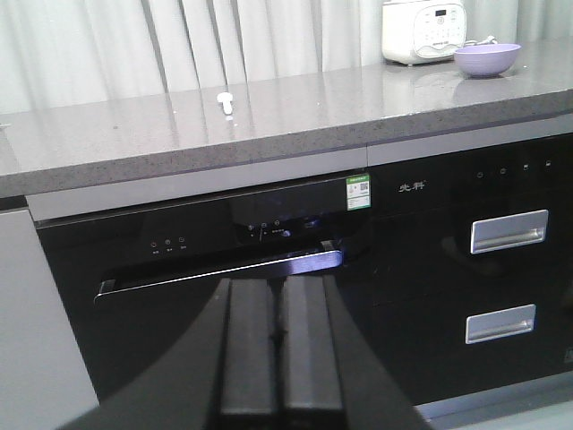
Quick check: how far is point (x=476, y=82) from point (x=468, y=397) in cm? Round it. Tell me briefly.
Straight-line distance, point (x=476, y=82) to point (x=468, y=397): 75 centimeters.

What's the depth to point (x=476, y=82) in cm? Round it. Use a full sentence.
From the viewpoint of this photo, point (x=476, y=82) is 94 centimeters away.

Point (x=99, y=49) or point (x=509, y=311), farther from camera? Use a full sentence.
Of point (x=99, y=49) and point (x=509, y=311), the camera is farther from point (x=99, y=49).

What's the z-distance of point (x=468, y=397) from the camera in cm? Round it. Use a full sentence.
Point (x=468, y=397) is at a depth of 109 centimeters.

